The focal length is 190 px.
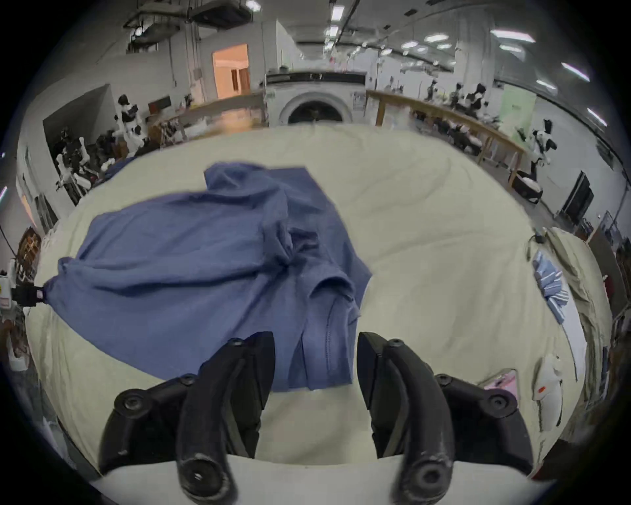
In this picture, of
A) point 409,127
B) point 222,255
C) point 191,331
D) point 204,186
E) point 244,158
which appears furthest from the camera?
point 409,127

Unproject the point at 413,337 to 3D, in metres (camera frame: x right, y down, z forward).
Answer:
(0.094, 0.080, 0.151)

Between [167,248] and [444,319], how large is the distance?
0.385 metres

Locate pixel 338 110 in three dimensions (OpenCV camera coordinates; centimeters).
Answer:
(13.9, -85.5, 90.8)

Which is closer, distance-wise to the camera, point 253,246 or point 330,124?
point 253,246

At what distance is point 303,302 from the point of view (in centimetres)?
18.6

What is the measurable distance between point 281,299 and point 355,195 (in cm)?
19.6

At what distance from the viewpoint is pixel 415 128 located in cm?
326.3

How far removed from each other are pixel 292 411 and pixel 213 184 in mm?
314

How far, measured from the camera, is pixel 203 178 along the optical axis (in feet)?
1.166

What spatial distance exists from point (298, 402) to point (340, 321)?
86mm

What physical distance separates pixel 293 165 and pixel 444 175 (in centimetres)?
36.5

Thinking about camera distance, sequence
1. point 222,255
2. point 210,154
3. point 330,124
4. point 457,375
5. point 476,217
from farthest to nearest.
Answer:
point 330,124 → point 210,154 → point 476,217 → point 222,255 → point 457,375

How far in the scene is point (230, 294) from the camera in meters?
0.199

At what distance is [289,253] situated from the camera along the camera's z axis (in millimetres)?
217

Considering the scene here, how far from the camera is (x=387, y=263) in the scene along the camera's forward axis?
0.668 ft

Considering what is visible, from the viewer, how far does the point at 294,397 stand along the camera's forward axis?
0.398 ft

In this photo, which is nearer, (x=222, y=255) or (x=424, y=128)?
(x=222, y=255)

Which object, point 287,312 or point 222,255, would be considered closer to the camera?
point 287,312

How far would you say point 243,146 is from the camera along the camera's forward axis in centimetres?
48.1

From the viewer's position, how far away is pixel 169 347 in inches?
6.10

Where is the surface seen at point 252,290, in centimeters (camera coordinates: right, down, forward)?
(-7.0, 4.2, 19.9)

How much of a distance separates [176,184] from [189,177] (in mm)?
36
